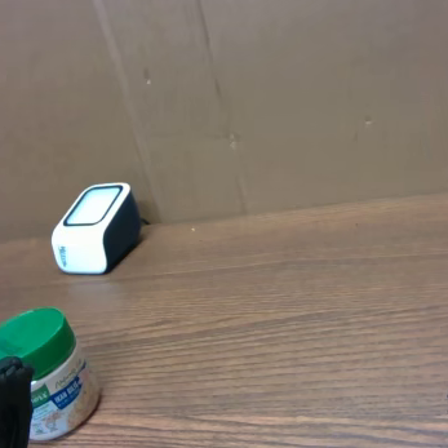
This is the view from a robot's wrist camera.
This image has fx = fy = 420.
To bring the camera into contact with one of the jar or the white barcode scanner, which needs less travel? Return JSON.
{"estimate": "the jar"}
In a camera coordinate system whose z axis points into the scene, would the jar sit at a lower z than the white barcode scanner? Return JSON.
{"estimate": "yes"}
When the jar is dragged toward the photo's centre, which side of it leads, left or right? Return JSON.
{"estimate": "right"}
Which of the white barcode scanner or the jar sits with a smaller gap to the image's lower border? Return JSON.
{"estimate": "the jar"}
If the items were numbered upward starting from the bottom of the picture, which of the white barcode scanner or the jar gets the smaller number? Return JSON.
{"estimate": "the jar"}
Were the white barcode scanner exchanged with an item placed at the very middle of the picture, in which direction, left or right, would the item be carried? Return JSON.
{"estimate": "left"}
